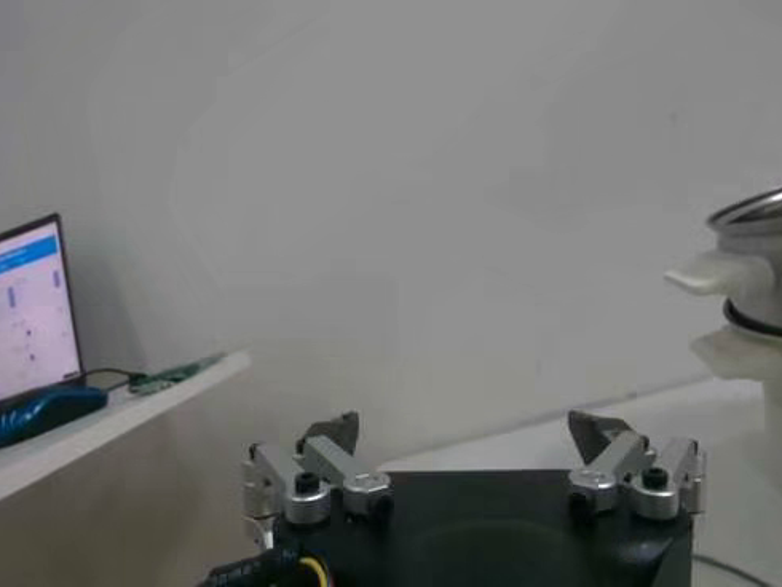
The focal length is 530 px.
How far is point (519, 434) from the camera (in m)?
0.656
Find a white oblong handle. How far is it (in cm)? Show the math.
Location: (728, 273)
Opposite edges: (679, 269), (774, 279)
Size in the image = √((774 − 679)² + (279 − 269)²) = 96 px
Actual size ≈ 6.3 cm
Distance from the camera = focal length × actual size ÷ size in the image = 530 × 6.3 ÷ 96 = 34.8 cm
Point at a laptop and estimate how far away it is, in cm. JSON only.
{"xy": [2, 351], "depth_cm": 72.2}
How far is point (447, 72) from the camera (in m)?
0.658
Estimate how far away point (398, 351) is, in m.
0.717
